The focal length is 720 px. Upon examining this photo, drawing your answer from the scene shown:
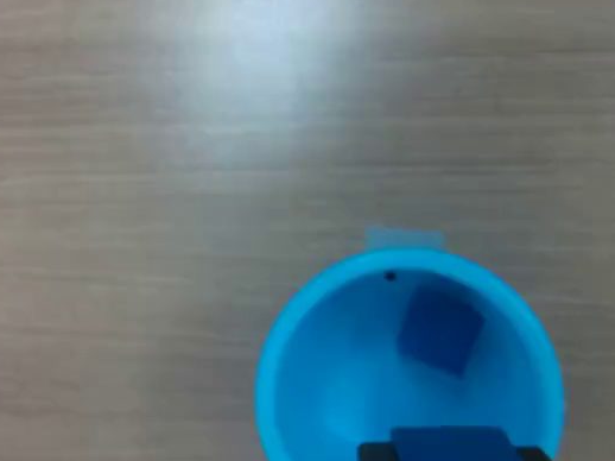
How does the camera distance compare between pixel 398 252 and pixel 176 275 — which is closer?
pixel 398 252

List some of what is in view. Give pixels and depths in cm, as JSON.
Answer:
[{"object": "blue cup", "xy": [410, 383], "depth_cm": 30.5}]

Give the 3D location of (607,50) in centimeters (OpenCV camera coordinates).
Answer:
(12.2, -7.3, 30.0)

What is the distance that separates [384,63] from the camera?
307mm

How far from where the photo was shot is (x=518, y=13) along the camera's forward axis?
30.2 cm

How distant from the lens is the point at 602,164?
0.992 feet

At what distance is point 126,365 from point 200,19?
15.4cm

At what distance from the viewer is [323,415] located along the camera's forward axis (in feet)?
0.984

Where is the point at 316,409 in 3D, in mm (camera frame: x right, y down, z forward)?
(4, 73, 296)

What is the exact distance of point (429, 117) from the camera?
0.307 m

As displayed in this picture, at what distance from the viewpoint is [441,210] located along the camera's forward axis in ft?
1.011

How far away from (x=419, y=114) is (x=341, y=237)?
2.42 inches

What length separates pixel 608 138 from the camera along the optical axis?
302 mm

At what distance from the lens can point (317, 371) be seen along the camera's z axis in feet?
0.981

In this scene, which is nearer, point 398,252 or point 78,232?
point 398,252

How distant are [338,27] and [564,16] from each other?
0.303 ft

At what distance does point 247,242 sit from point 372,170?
6.2 cm
